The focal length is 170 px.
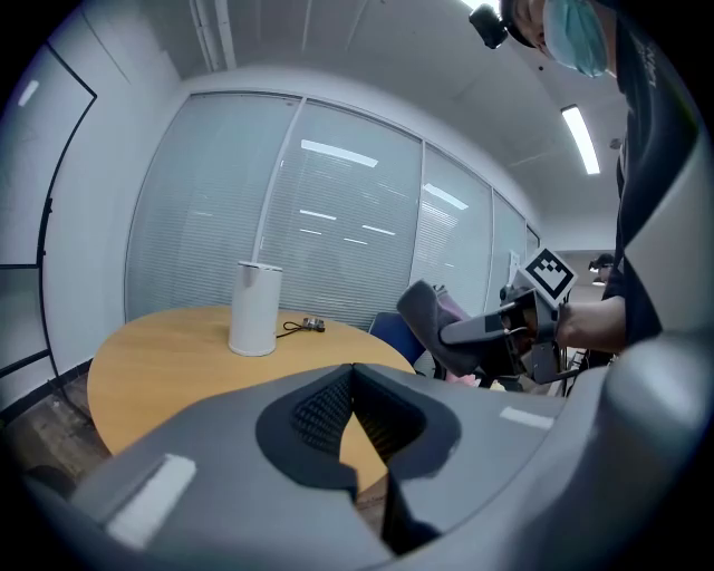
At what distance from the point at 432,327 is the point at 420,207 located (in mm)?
1300

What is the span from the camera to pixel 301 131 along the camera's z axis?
0.928m

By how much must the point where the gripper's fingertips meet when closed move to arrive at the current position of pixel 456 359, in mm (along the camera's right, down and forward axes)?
(121, 43, 77)

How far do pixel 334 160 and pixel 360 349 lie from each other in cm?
120.8

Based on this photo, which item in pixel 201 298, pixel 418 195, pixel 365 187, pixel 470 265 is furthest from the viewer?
pixel 470 265

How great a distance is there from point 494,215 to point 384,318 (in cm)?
181.1

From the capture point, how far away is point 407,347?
1.101 meters

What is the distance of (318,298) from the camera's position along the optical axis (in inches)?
42.39

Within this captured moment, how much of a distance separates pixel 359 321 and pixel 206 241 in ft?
3.762

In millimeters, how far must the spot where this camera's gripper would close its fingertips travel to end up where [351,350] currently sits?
524

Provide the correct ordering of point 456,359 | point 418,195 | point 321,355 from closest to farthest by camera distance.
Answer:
point 456,359, point 321,355, point 418,195

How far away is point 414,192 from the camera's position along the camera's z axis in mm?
1220

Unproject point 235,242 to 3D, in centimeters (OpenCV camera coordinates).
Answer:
(-74.1, -25.8, 89.4)

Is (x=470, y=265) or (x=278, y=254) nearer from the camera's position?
(x=278, y=254)

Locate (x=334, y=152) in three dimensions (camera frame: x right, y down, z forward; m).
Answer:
(-0.158, -0.943, 1.014)

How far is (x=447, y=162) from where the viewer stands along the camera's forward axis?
1304 millimetres

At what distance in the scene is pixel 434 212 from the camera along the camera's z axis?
1287 mm

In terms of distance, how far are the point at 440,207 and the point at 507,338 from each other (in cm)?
147.1

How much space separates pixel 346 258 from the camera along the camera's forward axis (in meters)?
1.107

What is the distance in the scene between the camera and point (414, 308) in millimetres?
216

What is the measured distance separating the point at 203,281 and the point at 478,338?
1293 millimetres

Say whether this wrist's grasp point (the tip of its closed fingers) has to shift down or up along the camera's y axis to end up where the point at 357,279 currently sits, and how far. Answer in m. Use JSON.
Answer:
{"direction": "up", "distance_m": 0.088}

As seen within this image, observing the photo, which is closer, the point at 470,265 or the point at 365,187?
the point at 365,187

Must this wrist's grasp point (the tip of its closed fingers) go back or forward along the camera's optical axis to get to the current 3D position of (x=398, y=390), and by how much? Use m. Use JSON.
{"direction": "back", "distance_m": 0.037}

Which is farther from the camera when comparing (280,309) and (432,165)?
(432,165)

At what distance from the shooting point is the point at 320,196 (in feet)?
3.356

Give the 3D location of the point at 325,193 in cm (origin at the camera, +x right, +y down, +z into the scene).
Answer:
(-20.6, -60.4, 102.8)
